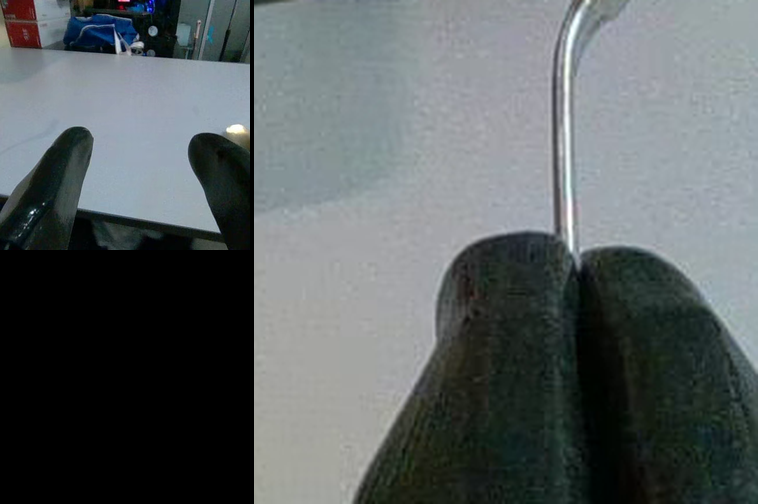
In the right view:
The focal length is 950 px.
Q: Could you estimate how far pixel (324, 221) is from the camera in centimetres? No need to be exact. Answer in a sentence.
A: It's roughly 42 cm from the lens.
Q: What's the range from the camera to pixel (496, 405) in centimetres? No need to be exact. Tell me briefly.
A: Estimated at 7 cm.
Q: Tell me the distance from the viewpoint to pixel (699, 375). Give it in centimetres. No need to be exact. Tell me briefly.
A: Roughly 7 cm from the viewpoint.
